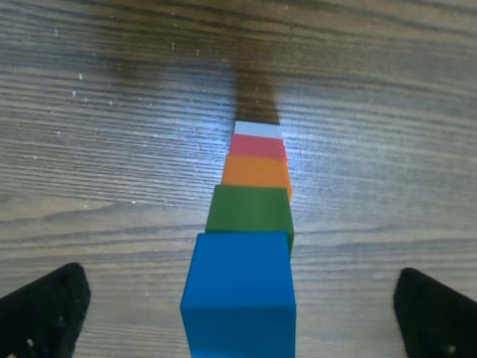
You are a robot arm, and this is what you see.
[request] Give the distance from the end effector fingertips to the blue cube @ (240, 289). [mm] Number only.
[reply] 20
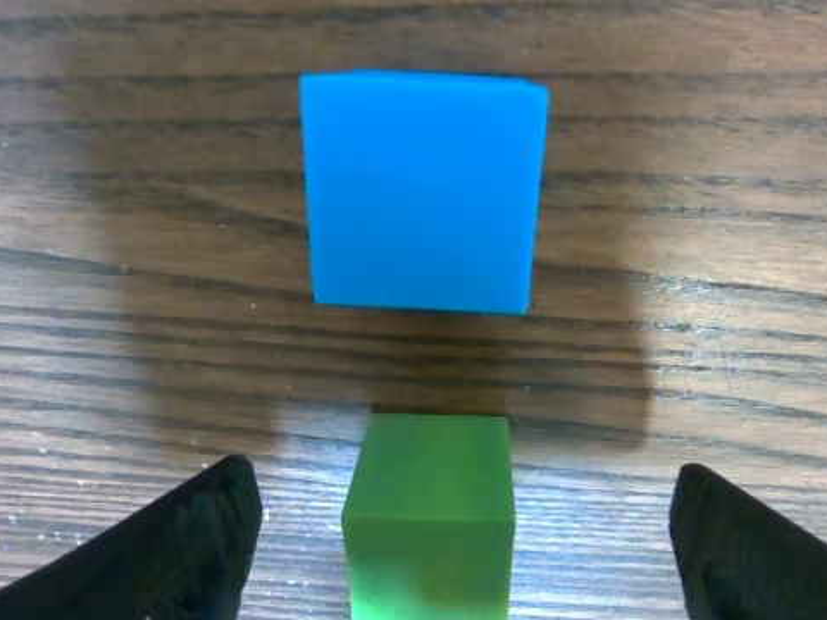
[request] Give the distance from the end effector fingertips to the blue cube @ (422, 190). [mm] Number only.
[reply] 58
